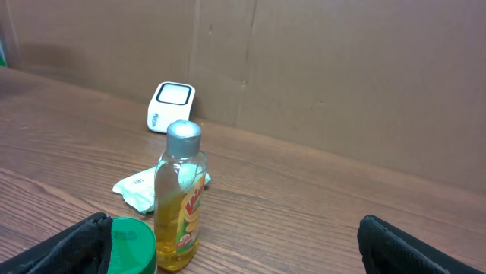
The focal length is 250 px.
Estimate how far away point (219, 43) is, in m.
0.594
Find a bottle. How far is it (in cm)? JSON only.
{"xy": [183, 162], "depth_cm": 22.5}
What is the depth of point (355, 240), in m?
0.355
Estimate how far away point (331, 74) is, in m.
0.551
